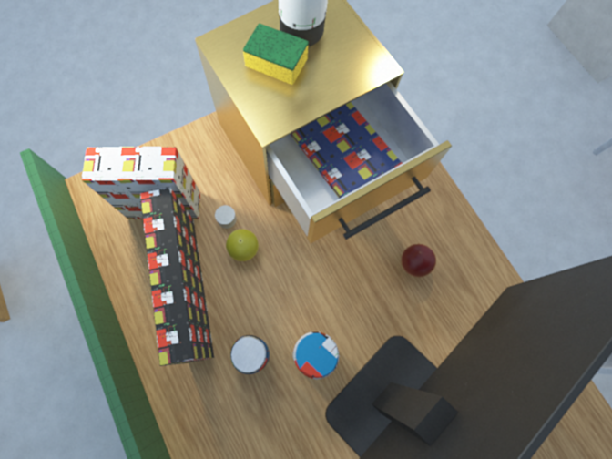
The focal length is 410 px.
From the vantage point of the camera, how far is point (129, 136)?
6.343 feet

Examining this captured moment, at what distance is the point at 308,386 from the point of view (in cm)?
79.4

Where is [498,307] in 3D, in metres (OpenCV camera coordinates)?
(0.327, 0.133, 0.734)

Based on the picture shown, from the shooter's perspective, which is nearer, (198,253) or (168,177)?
(168,177)

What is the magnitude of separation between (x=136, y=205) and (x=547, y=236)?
69.17 inches

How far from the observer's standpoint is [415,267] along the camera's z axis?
0.813 metres

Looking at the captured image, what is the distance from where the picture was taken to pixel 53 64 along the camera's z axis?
6.673ft

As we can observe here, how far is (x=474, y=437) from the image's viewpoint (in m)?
0.455

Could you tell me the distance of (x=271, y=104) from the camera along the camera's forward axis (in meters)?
0.662

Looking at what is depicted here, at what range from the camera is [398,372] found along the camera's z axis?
2.627ft

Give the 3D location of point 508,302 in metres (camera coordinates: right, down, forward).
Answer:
(0.333, 0.121, 0.711)

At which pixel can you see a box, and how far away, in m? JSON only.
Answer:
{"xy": [138, 176], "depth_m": 0.676}

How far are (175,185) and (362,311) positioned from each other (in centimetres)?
44.0

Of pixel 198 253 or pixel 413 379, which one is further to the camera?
pixel 198 253

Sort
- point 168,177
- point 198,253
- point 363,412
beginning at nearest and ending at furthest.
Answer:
point 168,177 < point 363,412 < point 198,253

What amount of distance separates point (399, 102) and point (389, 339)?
442mm

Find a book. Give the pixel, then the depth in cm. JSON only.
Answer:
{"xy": [345, 149], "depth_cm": 77.2}

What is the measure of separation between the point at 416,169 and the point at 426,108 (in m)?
1.504

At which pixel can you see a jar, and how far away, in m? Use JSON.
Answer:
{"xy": [249, 354], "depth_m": 0.709}

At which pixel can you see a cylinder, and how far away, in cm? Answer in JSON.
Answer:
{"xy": [225, 217], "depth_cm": 85.3}

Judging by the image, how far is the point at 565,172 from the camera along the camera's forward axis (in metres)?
1.969
